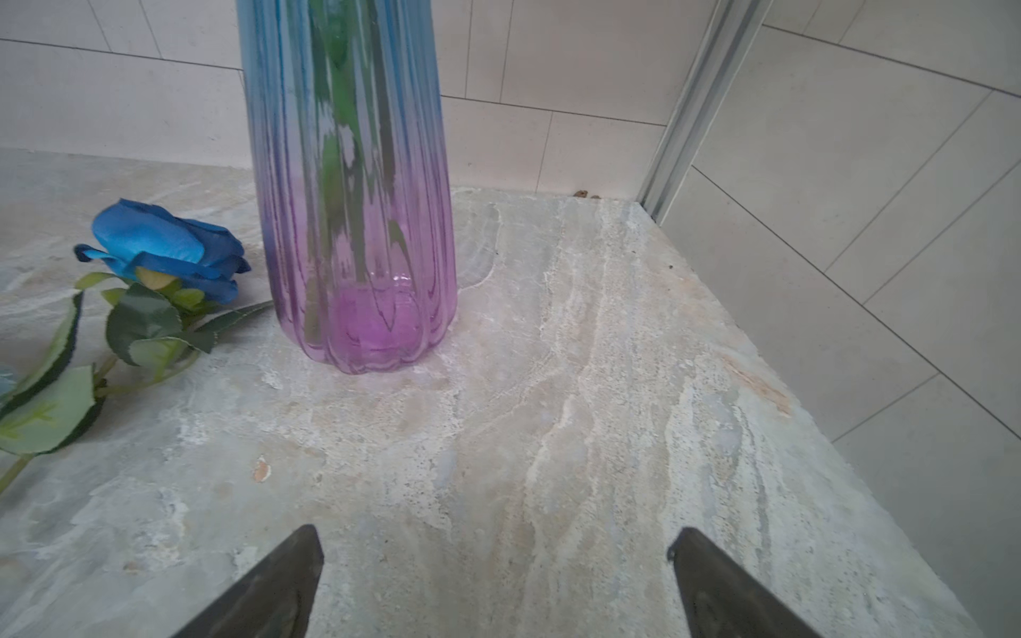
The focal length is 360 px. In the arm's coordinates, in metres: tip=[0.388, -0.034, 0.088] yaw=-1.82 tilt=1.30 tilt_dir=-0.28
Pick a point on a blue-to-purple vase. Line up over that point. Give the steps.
Blue-to-purple vase: at (354, 220)
Spot straight below the gripper: (476, 611)
Gap right in the image ≈ -0.071 m
Gap up in the image ≈ 0.118 m
Image right, in the arm's axes = (cos(yaw), sin(yaw)) = (cos(-1.82), sin(-1.82)) = (-0.247, -0.969)
Image up, in the arm's axes = (-sin(yaw), cos(yaw)) = (0.969, -0.247)
Move = gap right × image right + gap up × image up = -0.071 × (-0.247, -0.969) + 0.118 × (0.969, -0.247) = (0.132, 0.040) m
Target = tip + move = (0.388, -0.034) + (0.132, 0.040) = (0.520, 0.006) m
Distance to move = √(0.132² + 0.040²) = 0.138 m
Lined up to begin with (within 0.02 m)? 0.138 ≥ 0.02, so no
